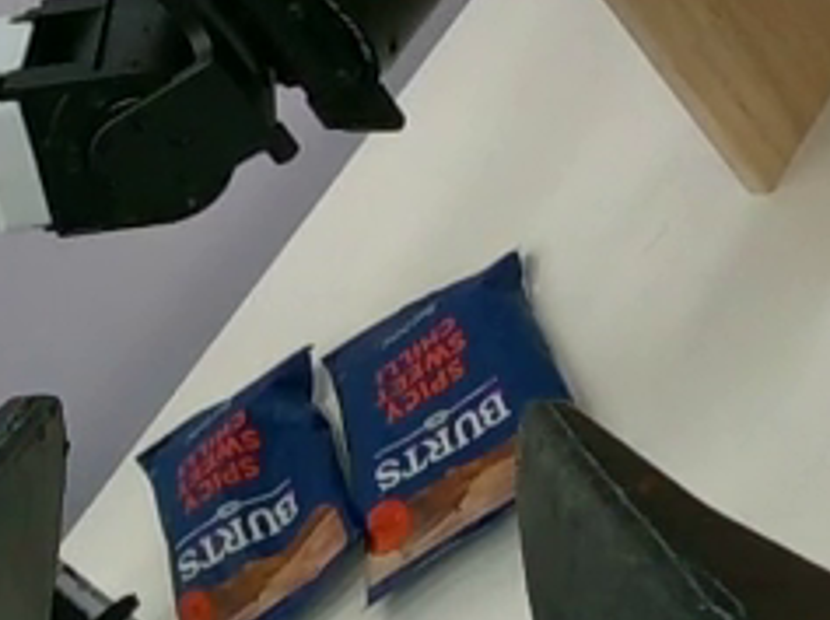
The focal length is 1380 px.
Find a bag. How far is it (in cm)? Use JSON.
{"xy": [439, 383], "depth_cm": 72.8}
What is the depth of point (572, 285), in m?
0.75
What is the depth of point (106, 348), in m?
0.98
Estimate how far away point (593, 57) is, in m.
0.89
